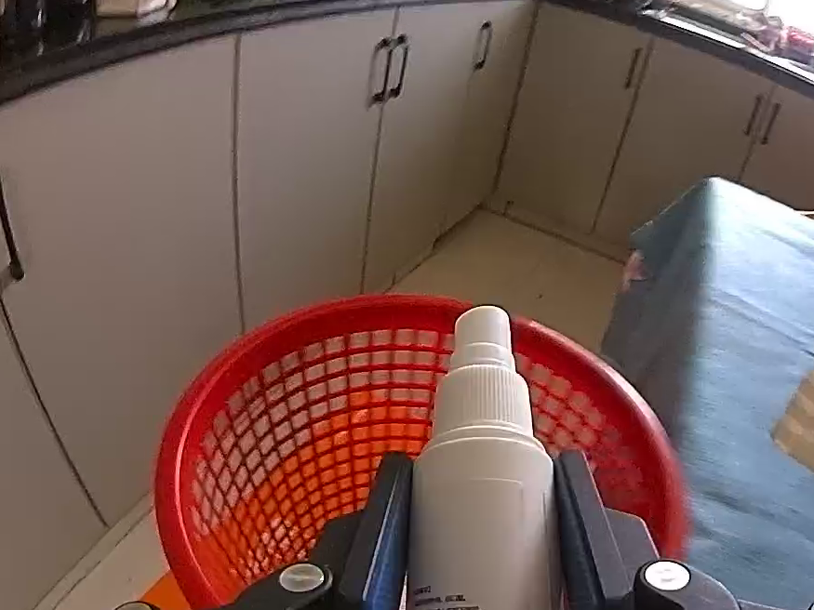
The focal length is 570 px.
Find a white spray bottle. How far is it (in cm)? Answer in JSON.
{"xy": [482, 537], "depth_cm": 9.5}
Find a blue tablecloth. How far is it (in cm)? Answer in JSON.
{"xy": [767, 351], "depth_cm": 32.5}
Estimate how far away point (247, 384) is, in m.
0.242
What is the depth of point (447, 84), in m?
1.245
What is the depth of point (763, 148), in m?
1.441
